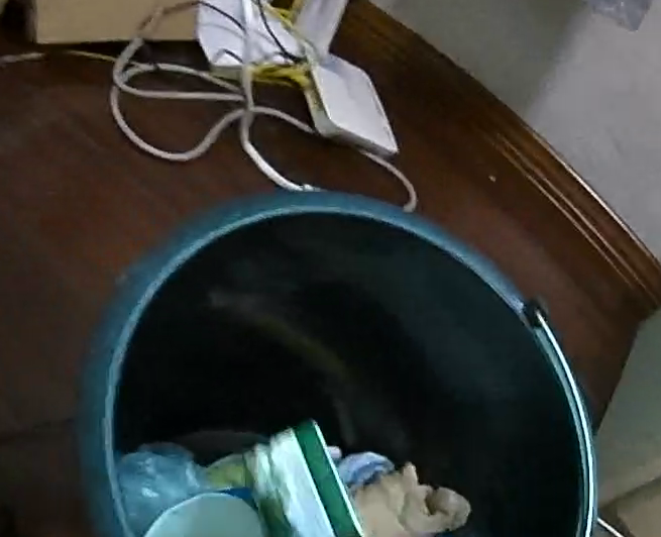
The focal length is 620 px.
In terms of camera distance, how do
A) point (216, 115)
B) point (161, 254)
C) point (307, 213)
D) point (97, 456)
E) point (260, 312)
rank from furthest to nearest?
point (216, 115) > point (260, 312) > point (307, 213) > point (161, 254) > point (97, 456)

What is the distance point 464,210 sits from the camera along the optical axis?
0.753 meters

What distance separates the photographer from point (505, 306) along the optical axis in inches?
12.54

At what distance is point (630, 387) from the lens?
67.1cm

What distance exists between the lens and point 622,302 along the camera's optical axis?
0.787m

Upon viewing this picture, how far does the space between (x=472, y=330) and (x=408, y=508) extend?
11.5 cm

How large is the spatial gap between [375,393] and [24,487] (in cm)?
25.7

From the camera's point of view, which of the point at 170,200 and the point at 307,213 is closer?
the point at 307,213

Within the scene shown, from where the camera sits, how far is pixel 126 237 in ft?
1.767

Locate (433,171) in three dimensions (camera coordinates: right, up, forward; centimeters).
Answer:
(13.3, 12.4, 77.4)

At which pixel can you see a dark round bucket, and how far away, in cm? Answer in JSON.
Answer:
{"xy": [114, 322], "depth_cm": 22.1}

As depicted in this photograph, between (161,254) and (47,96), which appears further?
(47,96)

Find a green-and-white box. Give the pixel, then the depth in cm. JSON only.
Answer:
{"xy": [301, 494], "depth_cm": 33.2}

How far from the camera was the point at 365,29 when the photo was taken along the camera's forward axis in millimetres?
841

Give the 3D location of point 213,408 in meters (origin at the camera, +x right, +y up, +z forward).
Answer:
(-0.077, -0.093, 0.400)

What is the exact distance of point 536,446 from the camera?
311mm

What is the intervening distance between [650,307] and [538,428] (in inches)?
23.16

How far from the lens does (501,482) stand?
33.0 centimetres

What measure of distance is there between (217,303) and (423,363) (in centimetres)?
13.3
